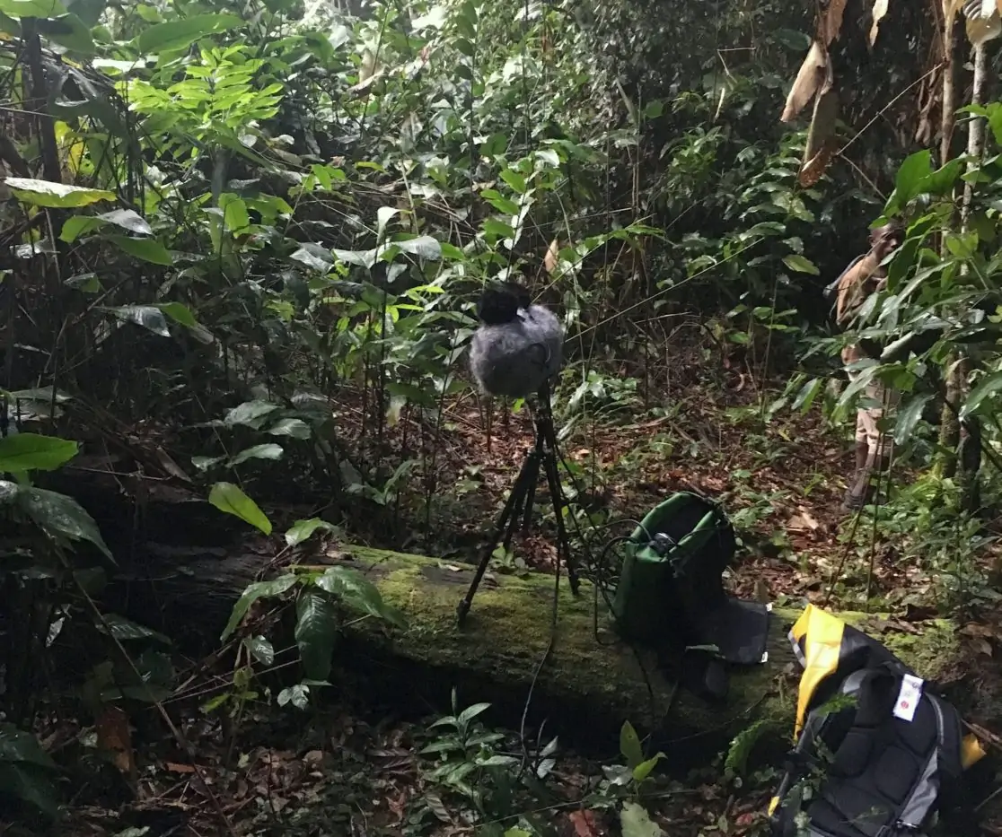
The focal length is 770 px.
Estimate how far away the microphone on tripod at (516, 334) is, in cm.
199.3
